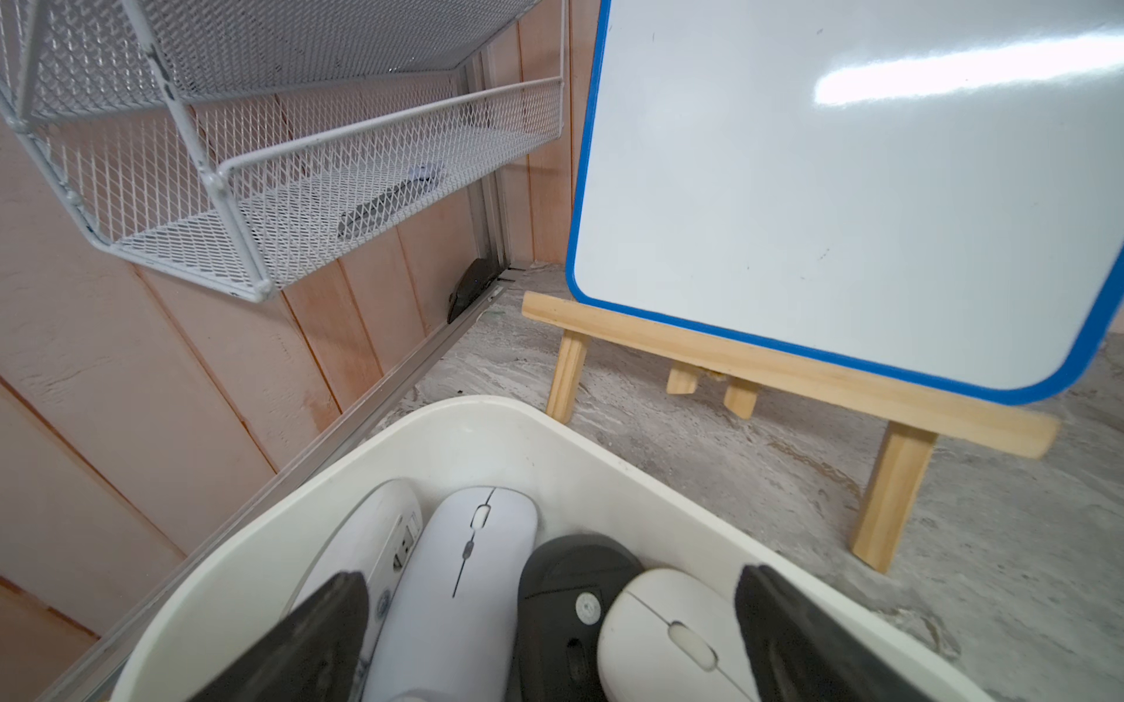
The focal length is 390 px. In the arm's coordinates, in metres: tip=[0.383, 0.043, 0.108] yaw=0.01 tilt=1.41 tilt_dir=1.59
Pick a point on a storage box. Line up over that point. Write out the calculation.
Storage box: pixel (475, 426)
Where the gripper would land: (563, 683)
Error right in the image ≈ -0.039 m
Error up in the image ≈ 0.090 m
Image right, in the arm's axes = (cos(yaw), sin(yaw)) = (cos(0.01), sin(0.01)) = (1.000, 0.010)
Image up, in the arm's axes = (-sin(yaw), cos(yaw)) = (-0.010, 1.000)
Move = error right × image right + error up × image up = -0.039 × (1.000, 0.010) + 0.090 × (-0.010, 1.000) = (-0.040, 0.090) m
Goal = tip + move = (0.383, 0.043) + (-0.040, 0.090) = (0.343, 0.133) m
Distance to move = √((-0.040)² + 0.090²) = 0.098 m
Already lined up (within 0.02 m)? 0.098 ≥ 0.02, so no
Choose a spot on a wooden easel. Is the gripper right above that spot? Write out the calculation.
Wooden easel: pixel (790, 372)
Where the gripper would land: (563, 683)
Error right in the image ≈ 0.101 m
Error up in the image ≈ 0.083 m
Image right, in the arm's axes = (cos(yaw), sin(yaw)) = (cos(0.01), sin(0.01)) = (1.000, 0.010)
Image up, in the arm's axes = (-sin(yaw), cos(yaw)) = (-0.010, 1.000)
Move = error right × image right + error up × image up = 0.101 × (1.000, 0.010) + 0.083 × (-0.010, 1.000) = (0.100, 0.084) m
Goal = tip + move = (0.383, 0.043) + (0.100, 0.084) = (0.483, 0.127) m
Distance to move = √(0.100² + 0.084²) = 0.131 m
Lined up (within 0.02 m)? 0.131 ≥ 0.02, so no
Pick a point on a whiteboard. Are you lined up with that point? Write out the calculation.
Whiteboard: pixel (852, 213)
Where the gripper would land: (563, 683)
Error right in the image ≈ 0.125 m
Error up in the image ≈ 0.114 m
Image right, in the arm's axes = (cos(yaw), sin(yaw)) = (cos(0.01), sin(0.01)) = (1.000, 0.010)
Image up, in the arm's axes = (-sin(yaw), cos(yaw)) = (-0.010, 1.000)
Move = error right × image right + error up × image up = 0.125 × (1.000, 0.010) + 0.114 × (-0.010, 1.000) = (0.124, 0.115) m
Goal = tip + move = (0.383, 0.043) + (0.124, 0.115) = (0.507, 0.158) m
Distance to move = √(0.124² + 0.115²) = 0.169 m
Lined up (within 0.02 m)? 0.169 ≥ 0.02, so no
